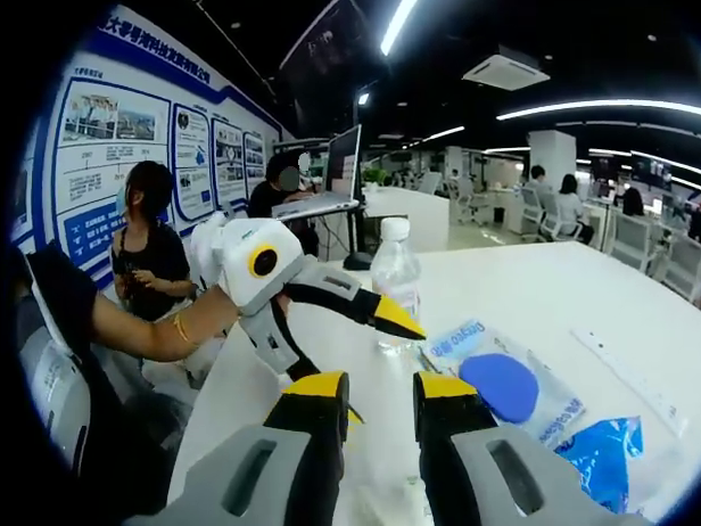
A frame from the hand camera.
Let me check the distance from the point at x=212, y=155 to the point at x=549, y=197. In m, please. 4.03
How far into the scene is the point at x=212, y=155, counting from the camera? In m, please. 2.10
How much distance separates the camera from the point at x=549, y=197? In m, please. 2.22
